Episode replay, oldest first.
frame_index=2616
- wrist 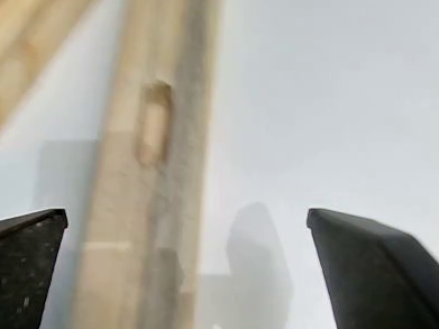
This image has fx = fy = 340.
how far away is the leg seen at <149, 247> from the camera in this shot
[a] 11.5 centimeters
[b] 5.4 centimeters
[a]
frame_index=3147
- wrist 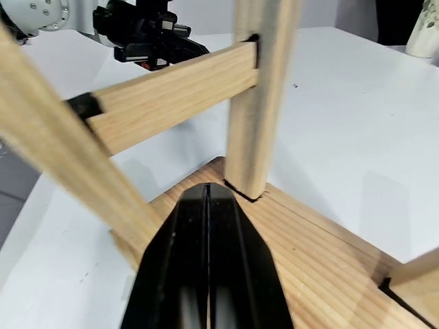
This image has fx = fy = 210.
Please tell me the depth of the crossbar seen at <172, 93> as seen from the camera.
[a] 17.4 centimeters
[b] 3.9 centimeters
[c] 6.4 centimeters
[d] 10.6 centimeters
[d]
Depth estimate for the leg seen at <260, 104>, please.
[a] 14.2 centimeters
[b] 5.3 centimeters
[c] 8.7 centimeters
[a]
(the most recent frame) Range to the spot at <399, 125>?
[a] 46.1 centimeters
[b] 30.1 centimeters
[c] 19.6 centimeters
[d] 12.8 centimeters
[b]
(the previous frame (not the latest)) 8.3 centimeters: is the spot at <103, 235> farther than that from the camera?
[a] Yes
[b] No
[a]
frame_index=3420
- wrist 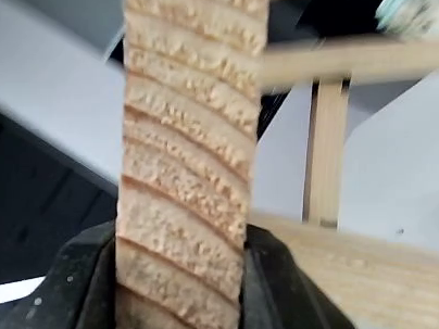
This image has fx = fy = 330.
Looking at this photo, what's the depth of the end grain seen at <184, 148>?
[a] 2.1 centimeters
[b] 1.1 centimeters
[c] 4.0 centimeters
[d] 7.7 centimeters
[d]
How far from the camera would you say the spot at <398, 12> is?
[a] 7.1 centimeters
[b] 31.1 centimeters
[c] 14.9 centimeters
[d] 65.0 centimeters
[d]
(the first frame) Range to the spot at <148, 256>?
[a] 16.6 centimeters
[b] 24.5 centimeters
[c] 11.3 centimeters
[c]
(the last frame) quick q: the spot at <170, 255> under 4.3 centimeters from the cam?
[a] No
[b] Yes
[a]
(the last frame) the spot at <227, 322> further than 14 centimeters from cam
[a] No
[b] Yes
[a]
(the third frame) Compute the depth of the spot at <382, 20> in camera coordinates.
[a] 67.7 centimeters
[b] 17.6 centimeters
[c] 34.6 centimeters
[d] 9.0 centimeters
[a]
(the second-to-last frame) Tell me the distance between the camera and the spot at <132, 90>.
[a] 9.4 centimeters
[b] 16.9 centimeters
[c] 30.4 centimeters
[a]
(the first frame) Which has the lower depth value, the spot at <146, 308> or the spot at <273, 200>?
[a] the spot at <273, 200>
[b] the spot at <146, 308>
[b]
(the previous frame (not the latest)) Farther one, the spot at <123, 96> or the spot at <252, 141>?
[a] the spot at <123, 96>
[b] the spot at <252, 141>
[b]
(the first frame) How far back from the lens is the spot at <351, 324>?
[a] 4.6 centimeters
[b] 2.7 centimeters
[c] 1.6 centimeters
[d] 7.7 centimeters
[d]
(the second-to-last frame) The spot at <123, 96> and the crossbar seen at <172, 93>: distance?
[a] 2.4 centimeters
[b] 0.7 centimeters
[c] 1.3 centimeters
[a]
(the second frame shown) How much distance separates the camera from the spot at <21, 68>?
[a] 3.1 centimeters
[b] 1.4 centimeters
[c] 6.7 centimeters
[c]
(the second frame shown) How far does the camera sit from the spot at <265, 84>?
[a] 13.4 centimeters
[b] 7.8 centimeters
[a]
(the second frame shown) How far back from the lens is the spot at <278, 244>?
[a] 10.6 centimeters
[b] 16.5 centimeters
[b]
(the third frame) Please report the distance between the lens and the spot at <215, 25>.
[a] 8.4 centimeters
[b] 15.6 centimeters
[a]
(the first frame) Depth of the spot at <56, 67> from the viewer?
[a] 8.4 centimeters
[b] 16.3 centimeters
[b]
